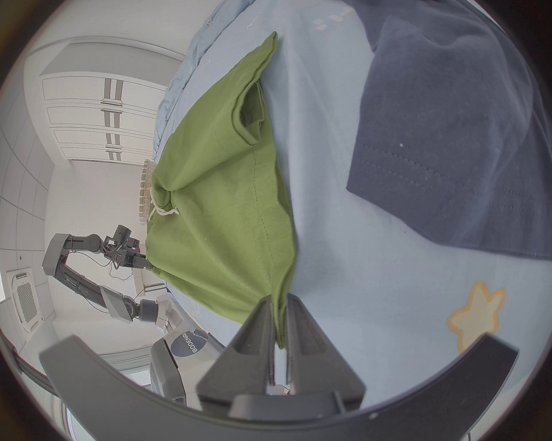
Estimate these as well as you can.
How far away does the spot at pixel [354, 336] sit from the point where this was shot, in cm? 6.3 cm
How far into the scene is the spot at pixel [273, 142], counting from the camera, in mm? 102 mm
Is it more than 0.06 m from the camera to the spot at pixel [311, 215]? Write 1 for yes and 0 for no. 1
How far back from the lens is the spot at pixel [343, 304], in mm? 71 mm
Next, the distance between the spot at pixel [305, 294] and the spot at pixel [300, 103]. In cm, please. 13.1 cm
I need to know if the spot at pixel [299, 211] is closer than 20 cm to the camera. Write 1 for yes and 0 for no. 1
